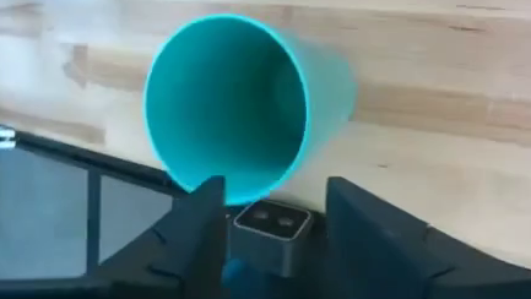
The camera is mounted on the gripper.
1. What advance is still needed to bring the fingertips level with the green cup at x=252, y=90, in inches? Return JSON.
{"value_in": 5.7}
